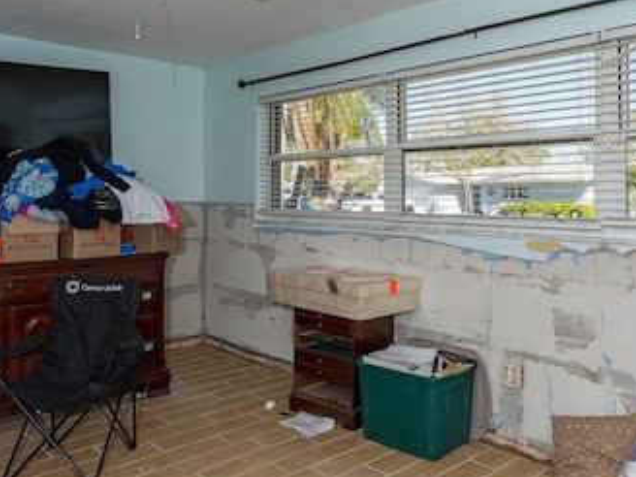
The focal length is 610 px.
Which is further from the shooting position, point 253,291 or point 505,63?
point 253,291

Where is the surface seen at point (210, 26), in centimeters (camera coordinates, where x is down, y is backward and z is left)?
(-143, -408, 73)

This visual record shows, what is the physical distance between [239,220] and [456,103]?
7.22 feet

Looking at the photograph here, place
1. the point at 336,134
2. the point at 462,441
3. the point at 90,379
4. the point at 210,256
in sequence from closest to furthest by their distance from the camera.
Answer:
1. the point at 90,379
2. the point at 462,441
3. the point at 336,134
4. the point at 210,256

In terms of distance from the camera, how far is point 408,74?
148 inches

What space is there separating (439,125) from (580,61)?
0.87m

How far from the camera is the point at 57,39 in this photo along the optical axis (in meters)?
4.43

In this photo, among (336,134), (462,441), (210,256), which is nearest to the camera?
(462,441)

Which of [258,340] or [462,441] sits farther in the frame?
[258,340]

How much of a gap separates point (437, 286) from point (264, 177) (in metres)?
1.90

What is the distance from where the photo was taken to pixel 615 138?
2961 mm

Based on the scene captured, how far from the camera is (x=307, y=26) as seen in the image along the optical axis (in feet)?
13.6

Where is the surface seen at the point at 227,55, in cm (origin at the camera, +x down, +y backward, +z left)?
(-150, -493, 74)

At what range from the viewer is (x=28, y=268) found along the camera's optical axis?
350 cm

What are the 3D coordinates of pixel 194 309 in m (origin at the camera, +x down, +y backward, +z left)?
(0.63, -5.42, 1.11)

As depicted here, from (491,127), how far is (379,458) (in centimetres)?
190

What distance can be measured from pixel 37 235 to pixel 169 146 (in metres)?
1.91

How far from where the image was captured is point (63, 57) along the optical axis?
15.1 ft

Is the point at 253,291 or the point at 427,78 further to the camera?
the point at 253,291

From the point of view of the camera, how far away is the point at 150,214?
12.9 ft

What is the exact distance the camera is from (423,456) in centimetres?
318

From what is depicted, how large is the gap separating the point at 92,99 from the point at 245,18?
4.76 feet

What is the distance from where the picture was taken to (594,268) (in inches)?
118
